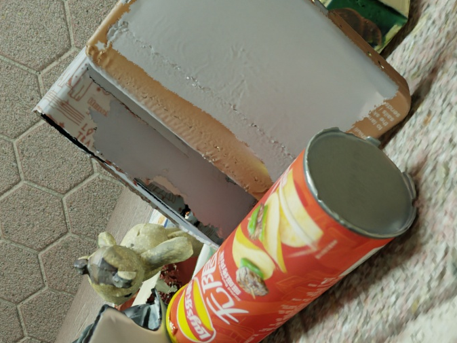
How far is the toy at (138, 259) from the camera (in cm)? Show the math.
Opposite edges: (96, 291), (185, 231)
True span ≈ 10.3 cm
Span in the image = sqrt((185 - 96)^2 + (291 - 231)^2) = 107 px
Focal length ≈ 620 px
Depth = focal length * true span / span in the image = 620 * 10.3 / 107 = 59.7 cm
